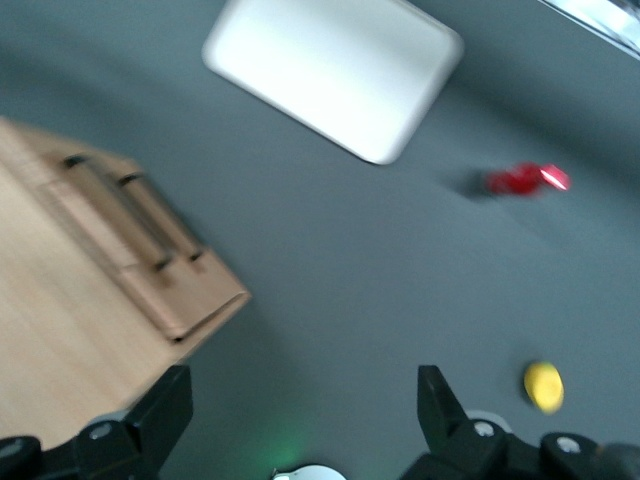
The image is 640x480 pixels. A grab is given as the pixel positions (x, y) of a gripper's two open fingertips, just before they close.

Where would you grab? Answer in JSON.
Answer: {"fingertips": [[534, 197], [545, 158]]}

